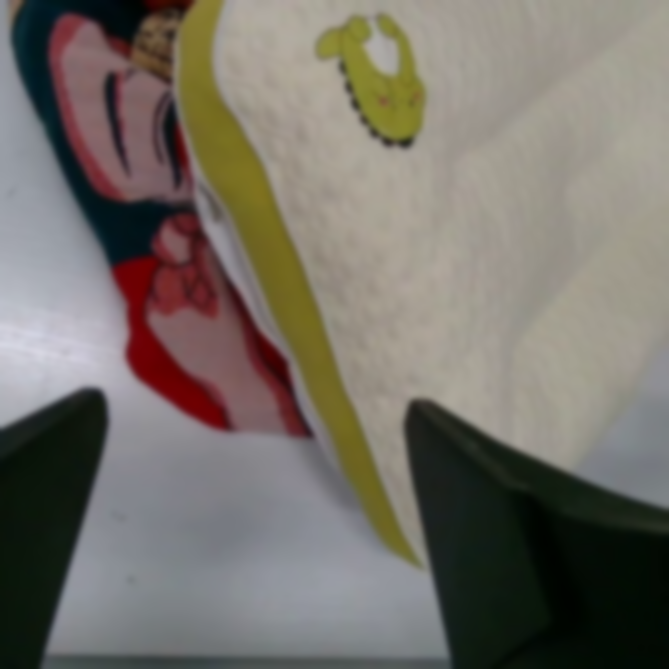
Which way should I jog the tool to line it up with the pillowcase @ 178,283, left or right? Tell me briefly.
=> Relative to the end effector, the pillowcase @ 178,283 falls on the left.
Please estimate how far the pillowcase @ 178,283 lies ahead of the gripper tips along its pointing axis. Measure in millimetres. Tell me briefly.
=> For the fingertips to be even with the pillowcase @ 178,283, the arm must advance 165 millimetres.
